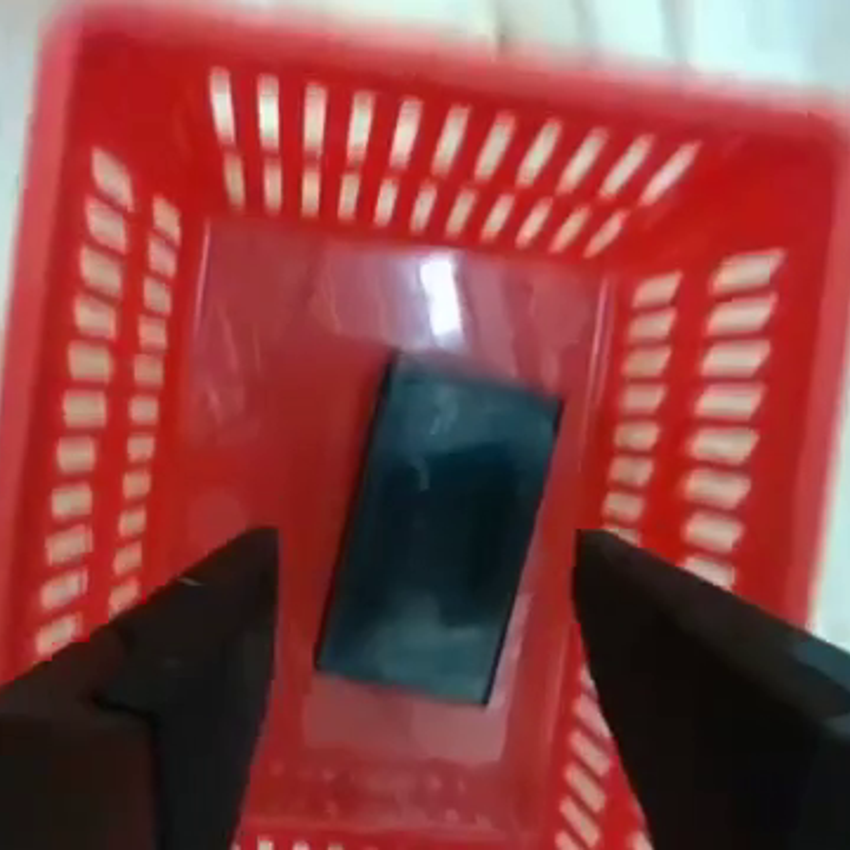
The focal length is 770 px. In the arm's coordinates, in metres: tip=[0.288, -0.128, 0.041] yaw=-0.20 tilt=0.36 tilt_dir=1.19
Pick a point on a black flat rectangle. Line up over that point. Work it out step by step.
Black flat rectangle: pixel (437, 532)
Going straight down, the gripper lands at: (398, 528)
Error right in the image ≈ 0.007 m
Error up in the image ≈ -0.001 m
Image right, in the arm's axes = (cos(yaw), sin(yaw)) = (cos(-0.20), sin(-0.20)) = (0.980, -0.199)
Image up, in the arm's axes = (-sin(yaw), cos(yaw)) = (0.199, 0.980)
Move = error right × image right + error up × image up = 0.007 × (0.980, -0.199) + (-0.001) × (0.199, 0.980) = (0.007, -0.002) m
Target = tip + move = (0.288, -0.128) + (0.007, -0.002) = (0.295, -0.130) m
Length of the move = √(0.007² + (-0.002)²) = 0.007 m
Lined up to begin with (within 0.02 m)? 0.007 < 0.02, so yes
